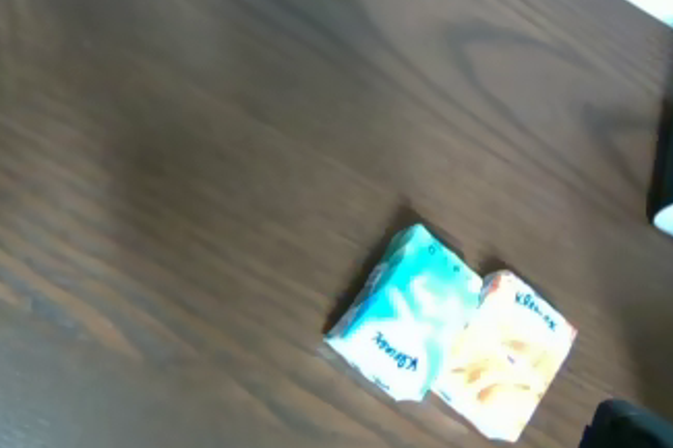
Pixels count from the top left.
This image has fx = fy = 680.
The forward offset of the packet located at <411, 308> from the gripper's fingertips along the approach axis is 205 mm.
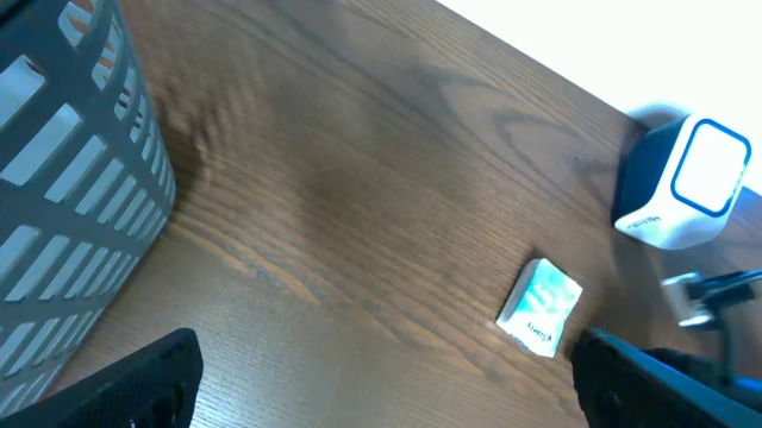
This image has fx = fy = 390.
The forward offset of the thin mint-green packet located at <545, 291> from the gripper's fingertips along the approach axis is 213 mm.
